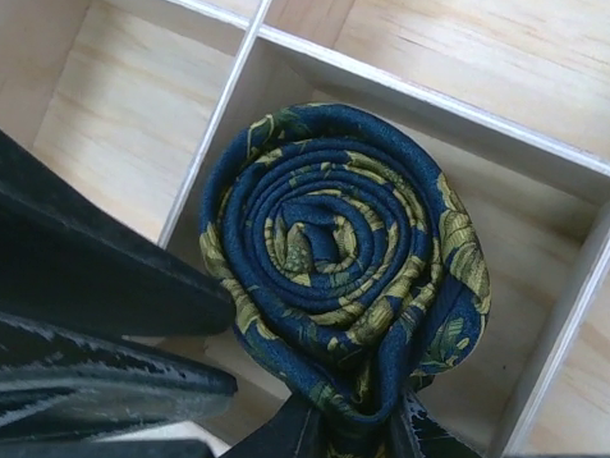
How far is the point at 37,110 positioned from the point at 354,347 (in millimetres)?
187

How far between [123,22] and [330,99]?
0.098 m

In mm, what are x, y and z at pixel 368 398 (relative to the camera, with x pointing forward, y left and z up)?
(119, -14, -37)

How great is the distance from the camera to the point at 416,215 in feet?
0.436

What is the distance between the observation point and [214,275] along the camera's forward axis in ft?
0.461

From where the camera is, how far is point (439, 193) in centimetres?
12.8

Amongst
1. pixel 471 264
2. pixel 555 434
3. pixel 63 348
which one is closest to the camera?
pixel 63 348

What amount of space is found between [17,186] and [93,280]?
2.6cm

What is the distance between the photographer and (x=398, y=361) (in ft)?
0.387

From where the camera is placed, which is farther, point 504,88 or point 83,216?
point 504,88

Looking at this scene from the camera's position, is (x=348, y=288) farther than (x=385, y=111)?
No

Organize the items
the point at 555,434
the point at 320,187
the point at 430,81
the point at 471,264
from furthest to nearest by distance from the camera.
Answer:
the point at 430,81 > the point at 555,434 > the point at 320,187 > the point at 471,264

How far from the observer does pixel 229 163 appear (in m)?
0.147

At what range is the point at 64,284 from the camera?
0.116 meters

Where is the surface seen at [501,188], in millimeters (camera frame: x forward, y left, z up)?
(174, -64, 13)

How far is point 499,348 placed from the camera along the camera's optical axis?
171mm

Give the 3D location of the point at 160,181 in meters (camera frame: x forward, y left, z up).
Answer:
(0.223, 0.055, 0.018)

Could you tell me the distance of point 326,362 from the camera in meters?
0.124

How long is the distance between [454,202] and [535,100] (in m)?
0.072

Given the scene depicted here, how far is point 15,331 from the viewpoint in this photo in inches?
3.34

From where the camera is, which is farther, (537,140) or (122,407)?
(537,140)

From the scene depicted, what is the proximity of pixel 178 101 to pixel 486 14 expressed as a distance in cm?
11.9

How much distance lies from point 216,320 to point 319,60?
0.075 metres
